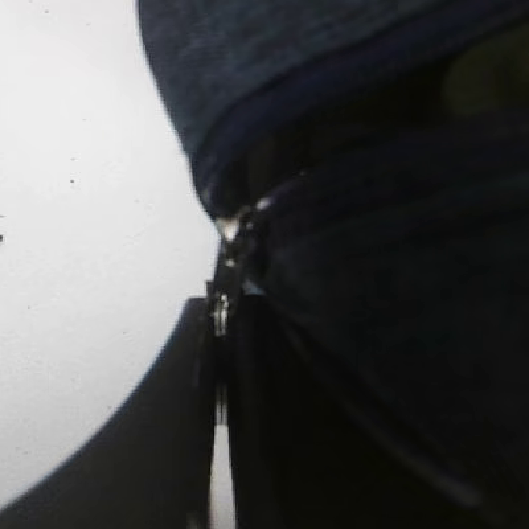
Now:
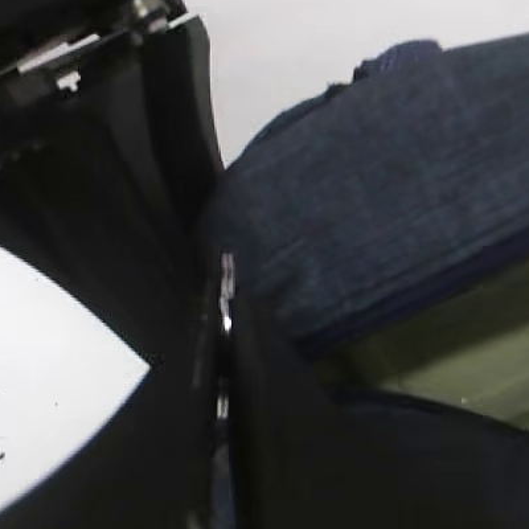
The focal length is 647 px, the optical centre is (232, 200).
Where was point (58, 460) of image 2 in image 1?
[69, 254]
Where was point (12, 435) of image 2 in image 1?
[11, 218]
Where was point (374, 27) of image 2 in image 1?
out of view
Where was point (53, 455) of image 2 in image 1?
[63, 247]
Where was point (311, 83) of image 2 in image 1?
out of view
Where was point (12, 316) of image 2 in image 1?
[16, 71]
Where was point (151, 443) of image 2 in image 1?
on the gripper
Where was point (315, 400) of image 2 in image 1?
on the gripper
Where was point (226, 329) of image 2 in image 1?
on the gripper
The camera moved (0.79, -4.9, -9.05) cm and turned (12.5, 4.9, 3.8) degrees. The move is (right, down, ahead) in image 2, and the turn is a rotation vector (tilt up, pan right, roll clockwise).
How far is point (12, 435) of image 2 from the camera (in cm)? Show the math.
Match in image 1: (11, 218)
Lens distortion: small
With the camera's turn undone = (11, 218) rotated by (-12.5, -4.9, -3.8) degrees = (-55, 383)
Disparity in x = -55 − 12 = -67 px
Pixels from centre = -55 − 232 = -287 px
Depth = (focal length × move right − pixels from centre × move ahead) ÷ disparity = (647 × 0.79 − (-287) × (-9.05)) ÷ (-67) = (511.13 − 2597.35) ÷ (-67) = -2086.22 ÷ (-67) = 31.1 cm
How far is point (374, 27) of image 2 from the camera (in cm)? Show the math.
Match in image 1: out of view, so can't triangulate
Estimated depth ≈ 45.9 cm
